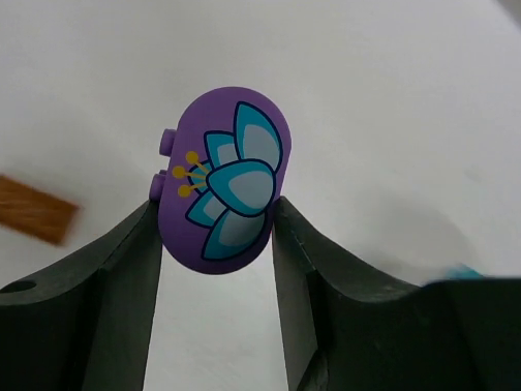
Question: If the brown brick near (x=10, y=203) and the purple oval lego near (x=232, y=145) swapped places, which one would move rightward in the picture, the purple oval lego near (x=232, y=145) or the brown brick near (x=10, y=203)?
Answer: The brown brick.

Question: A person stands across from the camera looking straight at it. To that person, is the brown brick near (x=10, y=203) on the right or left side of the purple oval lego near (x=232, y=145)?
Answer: Right.

